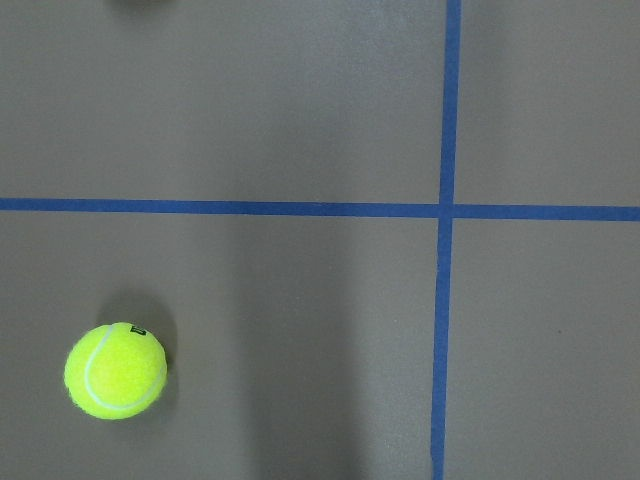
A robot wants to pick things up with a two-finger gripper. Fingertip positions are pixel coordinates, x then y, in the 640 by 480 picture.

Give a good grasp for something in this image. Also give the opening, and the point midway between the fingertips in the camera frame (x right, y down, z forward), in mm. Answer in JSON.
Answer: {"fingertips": [[92, 313], [153, 421]], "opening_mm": 89, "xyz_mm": [-142, 93, 331]}

